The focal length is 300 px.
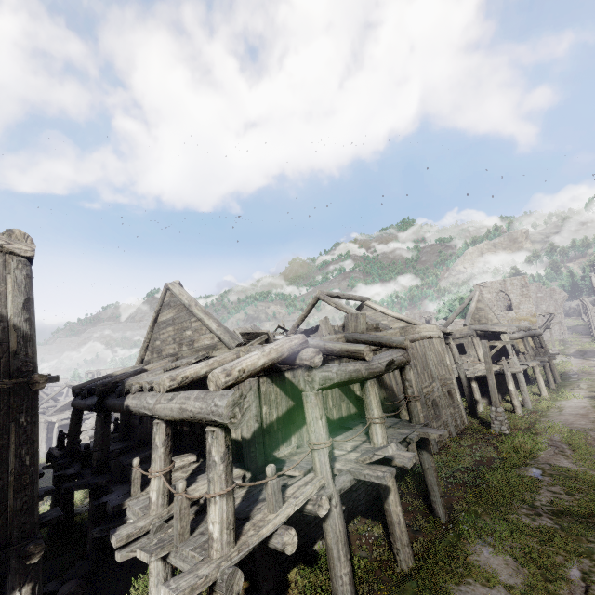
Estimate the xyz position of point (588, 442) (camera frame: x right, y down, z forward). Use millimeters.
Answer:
(12797, 6348, 13062)

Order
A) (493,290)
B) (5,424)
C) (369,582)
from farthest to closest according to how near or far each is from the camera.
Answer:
(493,290), (369,582), (5,424)

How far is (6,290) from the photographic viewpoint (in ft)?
18.5

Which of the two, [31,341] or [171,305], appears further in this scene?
[171,305]

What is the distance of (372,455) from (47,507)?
2394cm

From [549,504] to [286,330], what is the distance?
385 inches

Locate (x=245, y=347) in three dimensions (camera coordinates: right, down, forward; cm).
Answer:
(-146, 141, 842)

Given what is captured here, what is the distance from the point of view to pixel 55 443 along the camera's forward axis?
33.2m

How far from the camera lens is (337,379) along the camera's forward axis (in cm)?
704

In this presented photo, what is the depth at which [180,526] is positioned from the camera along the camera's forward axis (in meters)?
5.20

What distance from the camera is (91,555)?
8.36 meters

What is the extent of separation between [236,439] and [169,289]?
6.58 m

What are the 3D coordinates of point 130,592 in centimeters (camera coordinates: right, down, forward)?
(-394, 697, 702)

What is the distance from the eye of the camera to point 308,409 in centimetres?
648

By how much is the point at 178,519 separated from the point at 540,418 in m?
20.4

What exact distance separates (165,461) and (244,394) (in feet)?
9.66

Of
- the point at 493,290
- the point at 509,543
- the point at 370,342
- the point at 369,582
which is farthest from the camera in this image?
the point at 493,290

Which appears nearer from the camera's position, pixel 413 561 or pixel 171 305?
pixel 413 561

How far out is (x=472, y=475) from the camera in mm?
11188

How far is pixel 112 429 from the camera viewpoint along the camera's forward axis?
28406 mm

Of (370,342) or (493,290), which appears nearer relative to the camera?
(370,342)

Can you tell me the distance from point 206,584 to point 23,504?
3815 mm

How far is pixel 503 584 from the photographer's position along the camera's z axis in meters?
6.17
